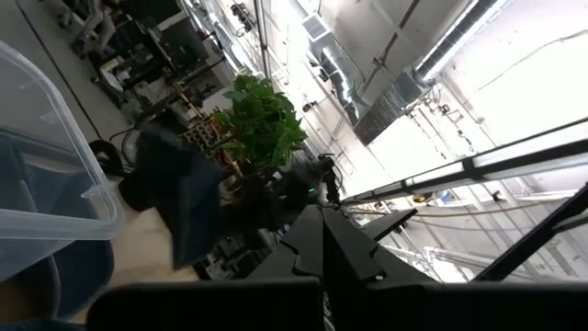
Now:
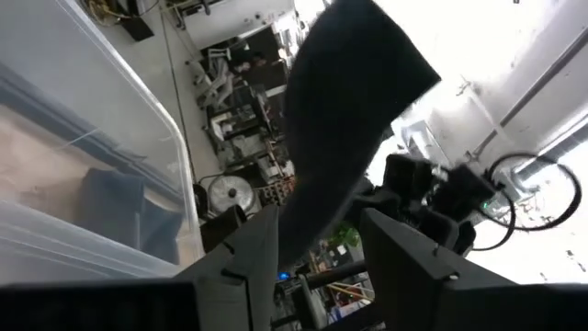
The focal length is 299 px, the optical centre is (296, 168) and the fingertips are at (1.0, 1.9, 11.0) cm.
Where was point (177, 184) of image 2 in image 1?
[64, 139]
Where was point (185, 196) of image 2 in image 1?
[78, 151]
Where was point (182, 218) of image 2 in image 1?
[86, 177]
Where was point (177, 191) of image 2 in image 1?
[68, 149]
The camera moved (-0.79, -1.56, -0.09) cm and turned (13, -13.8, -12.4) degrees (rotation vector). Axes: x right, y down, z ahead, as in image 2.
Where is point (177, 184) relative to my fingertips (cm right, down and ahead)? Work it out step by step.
In image 1: (64, 139)
Lens distortion: small, but the shift is too small to rely on once the turn is undone
Depth ≈ 32.7 cm
Right of the camera = (x - centre x) * depth / focal length = (177 - 296) * 32.7 / 299 = -13.0 cm
Down from the camera = (y - centre y) * depth / focal length = (184 - 168) * 32.7 / 299 = 1.7 cm
From the fingertips = (right, down, depth) - fingertips = (-13.0, 1.7, 32.7) - (1.0, 1.9, 11.0) = (-14.0, -0.2, 21.7) cm
Would closing now pinch that exact spot? no
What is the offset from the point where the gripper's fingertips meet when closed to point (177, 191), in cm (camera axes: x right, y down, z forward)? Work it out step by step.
In image 1: (68, 149)
Lens distortion: small, but the shift is too small to rely on once the turn is undone
Depth ≈ 32.4 cm
Right of the camera = (x - centre x) * depth / focal length = (177 - 296) * 32.4 / 299 = -12.9 cm
Down from the camera = (y - centre y) * depth / focal length = (191 - 168) * 32.4 / 299 = 2.5 cm
From the fingertips = (right, down, depth) - fingertips = (-12.9, 2.5, 32.4) - (1.0, 1.9, 11.0) = (-13.9, 0.6, 21.4) cm
Would closing now pinch that exact spot? no
